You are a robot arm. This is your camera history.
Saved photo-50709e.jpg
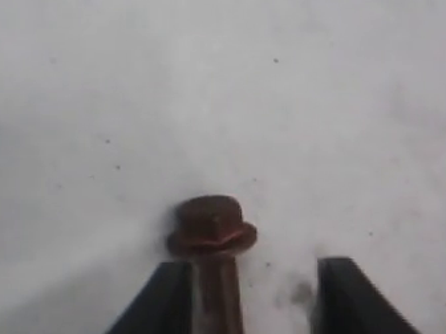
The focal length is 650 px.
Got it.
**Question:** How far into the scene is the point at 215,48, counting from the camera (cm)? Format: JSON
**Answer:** {"value_cm": 15.1}

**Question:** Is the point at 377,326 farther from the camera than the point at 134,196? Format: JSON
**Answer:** {"value": false}

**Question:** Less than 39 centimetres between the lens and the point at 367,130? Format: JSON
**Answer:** {"value": true}

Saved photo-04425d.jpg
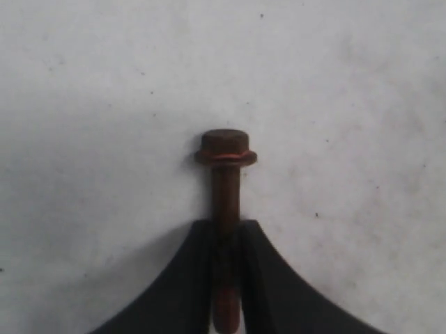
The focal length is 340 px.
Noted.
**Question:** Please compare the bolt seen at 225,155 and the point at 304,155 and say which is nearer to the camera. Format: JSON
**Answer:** {"value": "bolt seen at 225,155"}

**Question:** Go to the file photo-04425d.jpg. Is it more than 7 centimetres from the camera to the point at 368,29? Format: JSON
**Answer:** {"value": true}

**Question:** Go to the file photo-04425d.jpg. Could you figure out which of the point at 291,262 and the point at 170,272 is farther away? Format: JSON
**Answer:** {"value": "point at 291,262"}

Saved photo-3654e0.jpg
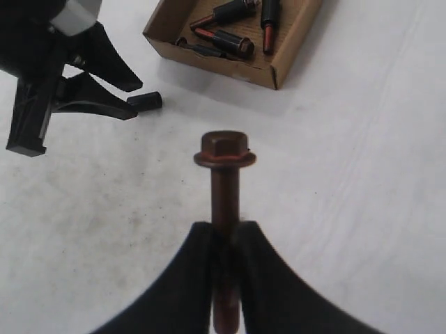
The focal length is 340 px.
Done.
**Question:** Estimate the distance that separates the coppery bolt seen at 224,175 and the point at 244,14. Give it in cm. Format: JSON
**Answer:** {"value_cm": 30.4}

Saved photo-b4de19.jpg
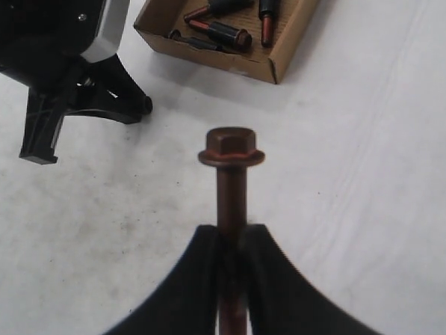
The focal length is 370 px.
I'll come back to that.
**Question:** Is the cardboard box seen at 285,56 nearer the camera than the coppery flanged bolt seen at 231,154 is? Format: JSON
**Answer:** {"value": false}

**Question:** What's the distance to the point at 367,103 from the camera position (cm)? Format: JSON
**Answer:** {"value_cm": 30.0}

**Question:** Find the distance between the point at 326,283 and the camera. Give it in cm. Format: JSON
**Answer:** {"value_cm": 26.8}

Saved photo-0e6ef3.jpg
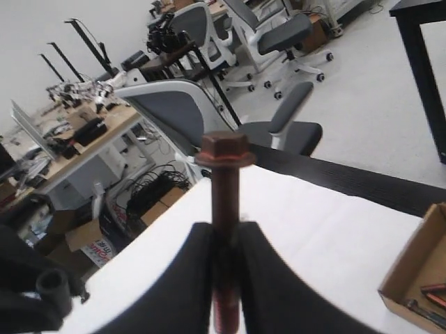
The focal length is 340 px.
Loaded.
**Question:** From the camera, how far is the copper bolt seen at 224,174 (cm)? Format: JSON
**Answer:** {"value_cm": 10.6}

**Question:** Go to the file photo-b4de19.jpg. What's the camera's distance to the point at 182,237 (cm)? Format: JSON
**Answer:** {"value_cm": 31.4}

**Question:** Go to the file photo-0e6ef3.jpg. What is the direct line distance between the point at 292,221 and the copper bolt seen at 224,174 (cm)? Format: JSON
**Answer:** {"value_cm": 55.5}

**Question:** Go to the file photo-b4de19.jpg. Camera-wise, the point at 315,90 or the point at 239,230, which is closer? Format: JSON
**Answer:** {"value": "point at 239,230"}

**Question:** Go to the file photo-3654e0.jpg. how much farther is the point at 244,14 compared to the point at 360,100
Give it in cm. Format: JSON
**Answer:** {"value_cm": 6.3}

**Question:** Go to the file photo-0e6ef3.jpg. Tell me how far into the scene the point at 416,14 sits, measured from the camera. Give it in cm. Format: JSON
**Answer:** {"value_cm": 117.3}

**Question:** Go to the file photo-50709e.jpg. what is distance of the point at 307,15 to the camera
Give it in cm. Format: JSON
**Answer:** {"value_cm": 15.6}

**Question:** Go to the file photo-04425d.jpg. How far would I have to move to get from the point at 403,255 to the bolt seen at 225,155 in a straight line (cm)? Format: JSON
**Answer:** {"value_cm": 9.6}

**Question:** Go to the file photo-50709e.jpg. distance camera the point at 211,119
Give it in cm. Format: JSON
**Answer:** {"value_cm": 15.4}

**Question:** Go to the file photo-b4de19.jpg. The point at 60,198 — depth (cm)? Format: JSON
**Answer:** {"value_cm": 36.8}

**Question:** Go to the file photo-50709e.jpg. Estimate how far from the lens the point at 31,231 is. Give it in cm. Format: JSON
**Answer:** {"value_cm": 14.7}

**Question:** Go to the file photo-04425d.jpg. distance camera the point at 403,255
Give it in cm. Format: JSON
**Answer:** {"value_cm": 14.5}

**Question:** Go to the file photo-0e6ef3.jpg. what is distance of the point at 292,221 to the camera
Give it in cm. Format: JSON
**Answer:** {"value_cm": 63.2}

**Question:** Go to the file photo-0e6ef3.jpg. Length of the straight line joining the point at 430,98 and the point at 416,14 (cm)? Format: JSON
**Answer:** {"value_cm": 35.4}

